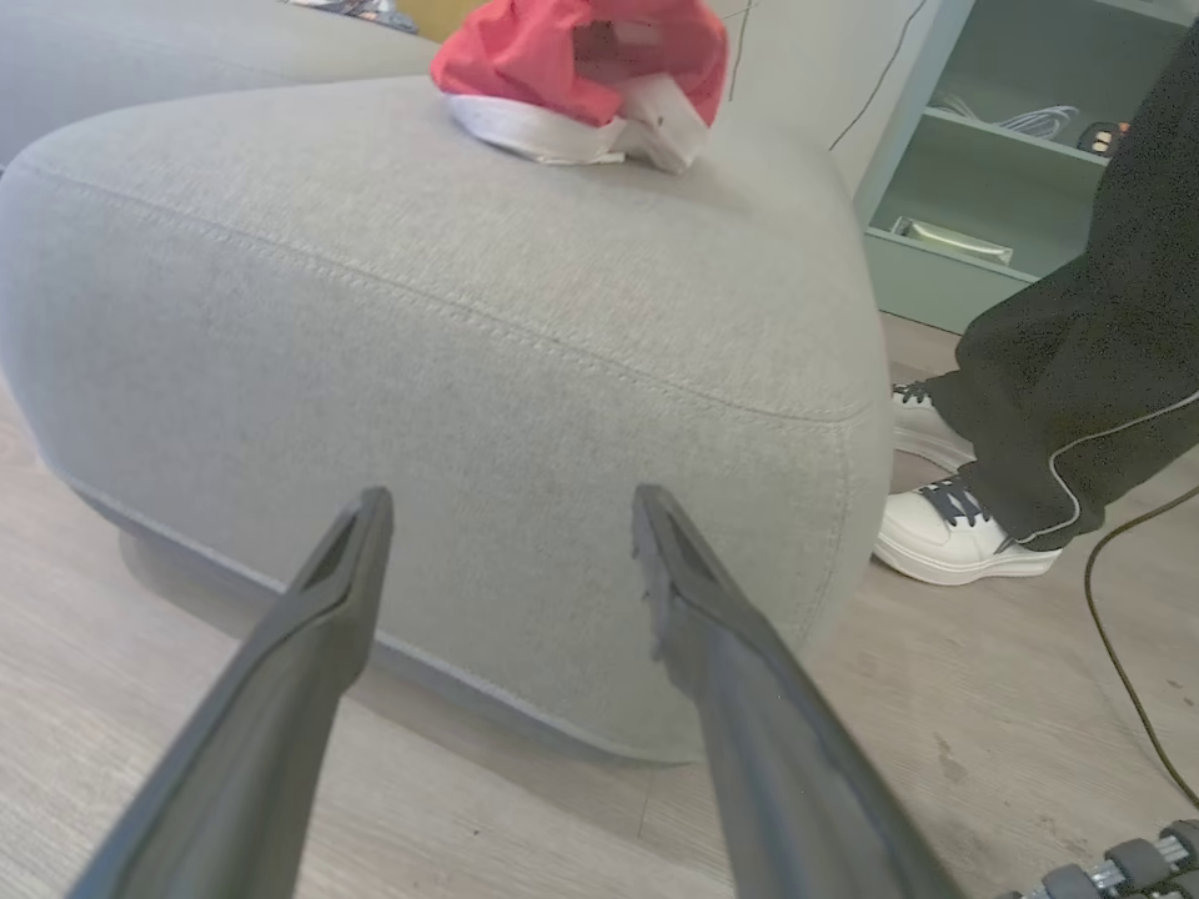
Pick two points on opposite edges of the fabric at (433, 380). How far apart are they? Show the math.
True size ≈ 30.9 cm
Edges: (386, 643), (476, 143)
Size in pixels = √((476 − 386)² + (643 − 143)²) = 508 px
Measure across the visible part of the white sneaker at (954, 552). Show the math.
True size ≈ 10.7 cm
Edges: (932, 583), (986, 510)
Size in pixels = √((986 − 932)² + (583 − 510)²) = 91 px
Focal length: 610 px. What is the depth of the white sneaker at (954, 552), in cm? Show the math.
Depth = focal length × true size / size in pixels = 610 × 10.7 / 91 = 71.7 cm
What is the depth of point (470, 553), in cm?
30.6
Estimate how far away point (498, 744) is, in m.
0.460
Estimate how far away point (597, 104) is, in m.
0.342
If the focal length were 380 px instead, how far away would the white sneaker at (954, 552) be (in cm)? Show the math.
Depth = focal length × true size / size in pixels = 380 × 10.7 / 91 = 44.7 cm
